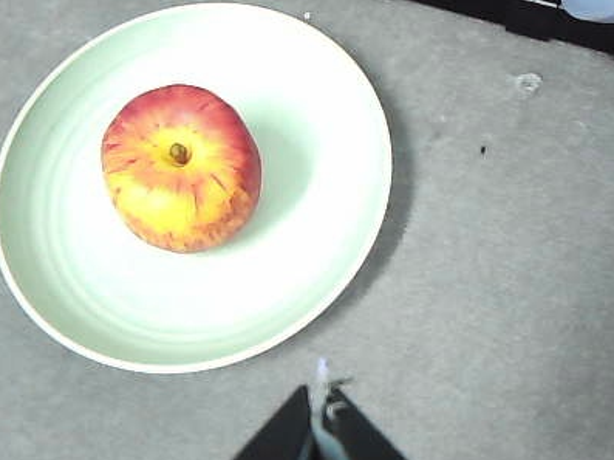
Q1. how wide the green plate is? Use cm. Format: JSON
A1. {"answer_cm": 19.9}

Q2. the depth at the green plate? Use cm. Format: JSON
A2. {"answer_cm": 34.7}

